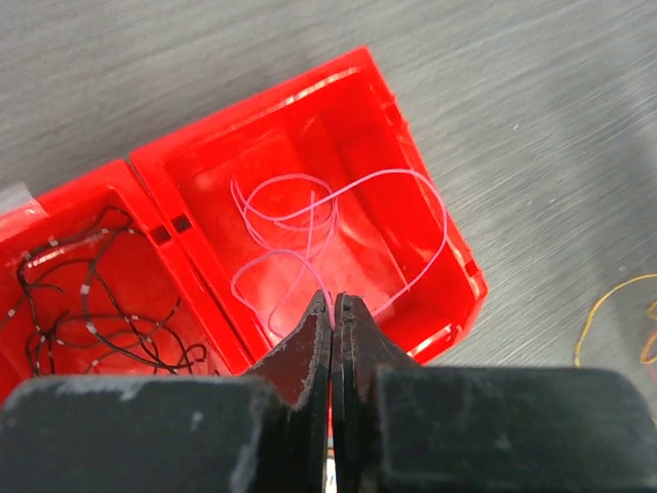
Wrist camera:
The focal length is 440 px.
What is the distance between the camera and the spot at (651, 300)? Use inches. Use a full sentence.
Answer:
The camera's distance to the spot at (651, 300) comes out to 14.4 inches.
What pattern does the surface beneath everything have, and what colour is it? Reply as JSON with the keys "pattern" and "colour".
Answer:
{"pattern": "streaky, like wood grain", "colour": "grey"}
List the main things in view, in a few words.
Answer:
Red plastic bins, pink cord, black cords, yellow cord, dark gripper fingers
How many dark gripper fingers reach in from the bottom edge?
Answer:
Two
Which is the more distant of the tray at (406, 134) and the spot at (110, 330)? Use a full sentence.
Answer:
When the tray at (406, 134) and the spot at (110, 330) are compared by camera distance, the farther is the spot at (110, 330).
